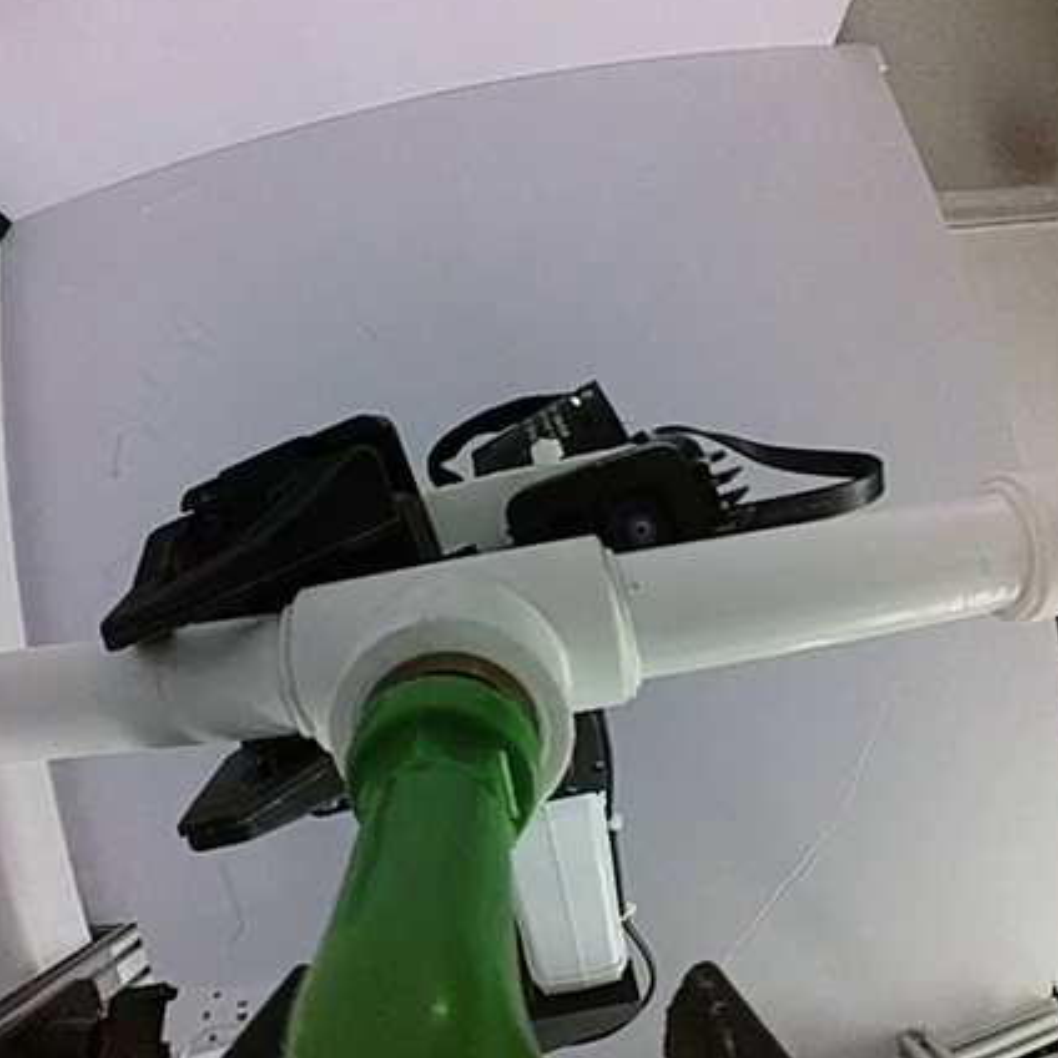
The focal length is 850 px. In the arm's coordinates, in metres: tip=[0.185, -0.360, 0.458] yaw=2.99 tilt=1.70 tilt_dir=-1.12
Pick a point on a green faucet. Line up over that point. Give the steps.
Green faucet: pixel (425, 904)
Spot straight below the gripper: left of the image
Gap right in the image ≈ -0.017 m, after correcting for the viewing angle (in raw pixels, the point is right of the landing spot)
Gap up in the image ≈ -0.019 m
Image right, in the arm's axes = (cos(yaw), sin(yaw)) = (cos(2.99), sin(2.99)) = (-0.989, 0.151)
Image up, in the arm's axes = (-sin(yaw), cos(yaw)) = (-0.151, -0.989)
Move = gap right * image right + gap up * image up = -0.017 * (-0.989, 0.151) + (-0.019) * (-0.151, -0.989) = (0.020, 0.016) m
New position = tip + move = (0.185, -0.360) + (0.020, 0.016) = (0.205, -0.344) m
Distance to move = sqrt(0.020^2 + 0.016^2) = 0.026 m
Lined up already (within 0.02 m)? 0.026 >= 0.02, so no
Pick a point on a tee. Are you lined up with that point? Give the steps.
Tee: pixel (462, 640)
Spot straight below the gripper: left of the image
Gap right in the image ≈ -0.046 m, after correcting for the viewing angle (in raw pixels, the point is right of the landing spot)
Gap up in the image ≈ 0.030 m
Image right, in the arm's axes = (cos(yaw), sin(yaw)) = (cos(2.99), sin(2.99)) = (-0.989, 0.151)
Image up, in the arm's axes = (-sin(yaw), cos(yaw)) = (-0.151, -0.989)
Move = gap right * image right + gap up * image up = -0.046 * (-0.989, 0.151) + 0.030 * (-0.151, -0.989) = (0.041, -0.037) m
New position = tip + move = (0.185, -0.360) + (0.041, -0.037) = (0.226, -0.397) m
Distance to move = sqrt(0.041^2 + (-0.037)^2) = 0.055 m
Lined up (within 0.02 m)? 0.055 >= 0.02, so no
